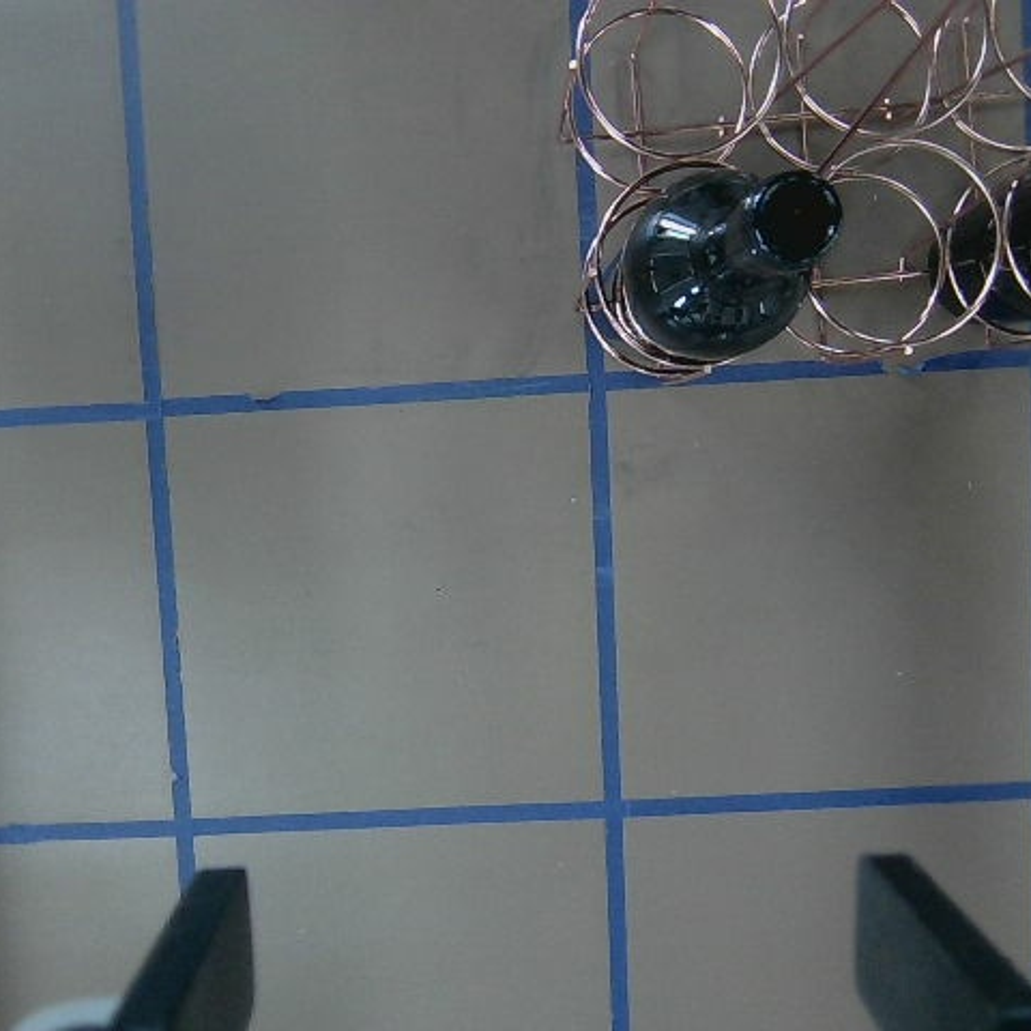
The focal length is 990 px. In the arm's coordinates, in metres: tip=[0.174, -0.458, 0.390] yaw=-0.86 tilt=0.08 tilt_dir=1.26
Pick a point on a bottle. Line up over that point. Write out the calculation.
Bottle: pixel (714, 269)
Going straight down, the gripper lands at: (527, 601)
Error right in the image ~ 0.065 m
Error up in the image ~ 0.139 m
Image right, in the arm's axes = (cos(yaw), sin(yaw)) = (cos(-0.86), sin(-0.86)) = (0.652, -0.758)
Image up, in the arm's axes = (-sin(yaw), cos(yaw)) = (0.758, 0.652)
Move = error right * image right + error up * image up = 0.065 * (0.652, -0.758) + 0.139 * (0.758, 0.652) = (0.148, 0.041) m
Goal = tip + move = (0.174, -0.458) + (0.148, 0.041) = (0.322, -0.417) m
Length of the move = sqrt(0.148**2 + 0.041**2) = 0.154 m
Lined up before moving (within 0.02 m)? 0.154 >= 0.02, so no
